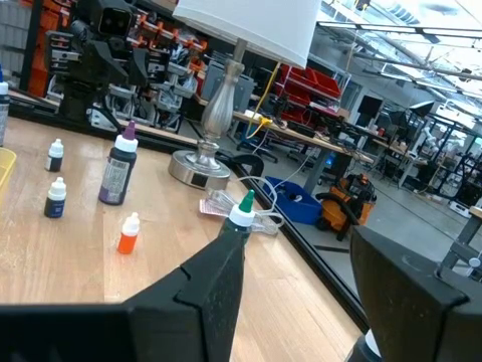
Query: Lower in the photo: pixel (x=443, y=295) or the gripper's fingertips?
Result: pixel (x=443, y=295)
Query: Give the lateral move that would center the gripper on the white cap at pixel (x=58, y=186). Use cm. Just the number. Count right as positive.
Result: -24.9
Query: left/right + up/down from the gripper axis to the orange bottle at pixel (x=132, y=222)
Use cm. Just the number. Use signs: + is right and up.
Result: (-16.2, -11.3)
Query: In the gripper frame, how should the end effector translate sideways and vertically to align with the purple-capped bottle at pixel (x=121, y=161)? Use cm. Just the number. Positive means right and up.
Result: (-20.6, -7.0)
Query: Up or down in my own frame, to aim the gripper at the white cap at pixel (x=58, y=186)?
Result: down
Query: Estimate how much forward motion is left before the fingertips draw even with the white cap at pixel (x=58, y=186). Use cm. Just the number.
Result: 24.6
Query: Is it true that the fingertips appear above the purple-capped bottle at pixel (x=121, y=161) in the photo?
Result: no
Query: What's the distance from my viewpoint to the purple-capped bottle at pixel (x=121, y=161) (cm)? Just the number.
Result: 43.0
